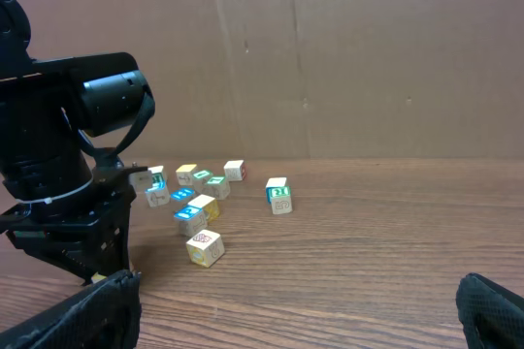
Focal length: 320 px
How far left or right of the fingertips is the green-faced cube located at column 281, row 192 (mm)? Just the number. Positive means right.
-41
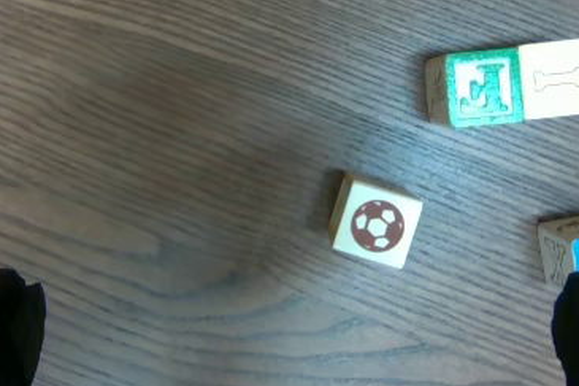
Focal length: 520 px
How far left or right of the fingertips is the ball-marked cube located at column 375, row 220 (mm)? Just the number. Count right as positive.
40
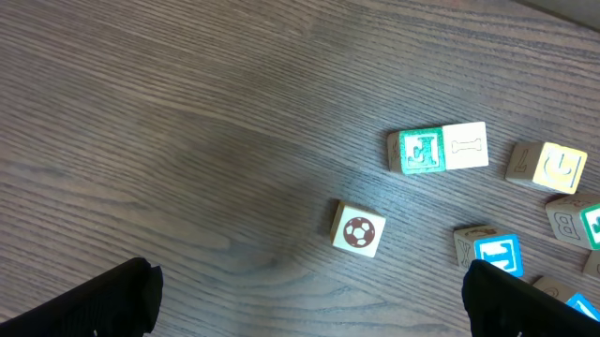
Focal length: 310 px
How far left or right of the fingertips is the ball-marked cube located at column 357, row 228 (mm)? Just the number. Count right as positive.
40
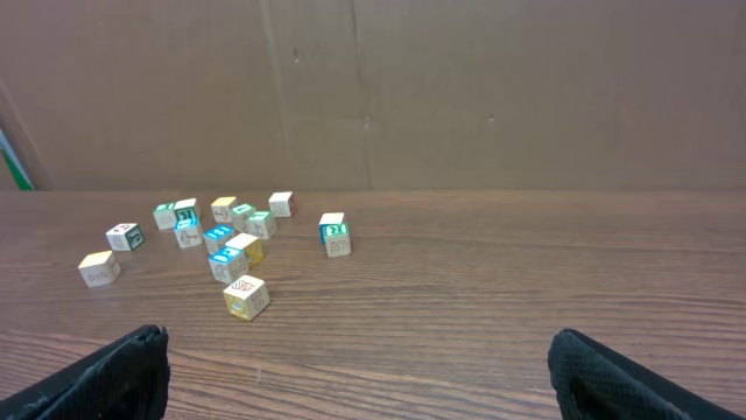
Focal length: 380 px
How far left or right of the fingertips is the ball-marked cube located at column 247, row 295 (mm)? Just the number. Count right as positive.
-123
